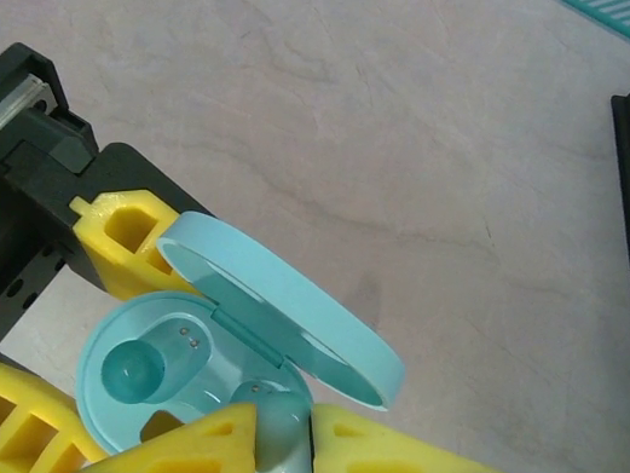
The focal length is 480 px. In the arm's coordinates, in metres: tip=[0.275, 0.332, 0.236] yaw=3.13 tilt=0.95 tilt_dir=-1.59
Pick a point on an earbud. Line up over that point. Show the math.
Earbud: pixel (284, 449)
Spot straight below the gripper: (283, 430)
Error right in the picture ≈ 0.000 m
Error up in the picture ≈ -0.004 m
Picture right, in the arm's axes = (cos(yaw), sin(yaw)) = (cos(3.13), sin(3.13)) = (-1.000, 0.012)
Picture up, in the arm's axes = (-sin(yaw), cos(yaw)) = (-0.012, -1.000)
Move = error right × picture right + error up × picture up = 0.000 × (-1.000, 0.012) + (-0.004) × (-0.012, -1.000) = (0.000, 0.004) m
New position = tip + move = (0.275, 0.332) + (0.000, 0.004) = (0.275, 0.336) m
Length of the move = √(0.000² + 0.004²) = 0.004 m
Already lined up (within 0.02 m)? 0.004 < 0.02, so yes
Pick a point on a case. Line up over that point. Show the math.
Case: pixel (138, 346)
Spot straight below the gripper: (283, 430)
Error right in the picture ≈ -0.033 m
Error up in the picture ≈ 0.020 m
Picture right, in the arm's axes = (cos(yaw), sin(yaw)) = (cos(3.13), sin(3.13)) = (-1.000, 0.012)
Picture up, in the arm's axes = (-sin(yaw), cos(yaw)) = (-0.012, -1.000)
Move = error right × picture right + error up × picture up = -0.033 × (-1.000, 0.012) + 0.020 × (-0.012, -1.000) = (0.033, -0.020) m
New position = tip + move = (0.275, 0.332) + (0.033, -0.020) = (0.308, 0.312) m
Length of the move = √(0.033² + (-0.020)²) = 0.039 m
Already lined up (within 0.02 m)? 0.039 ≥ 0.02, so no
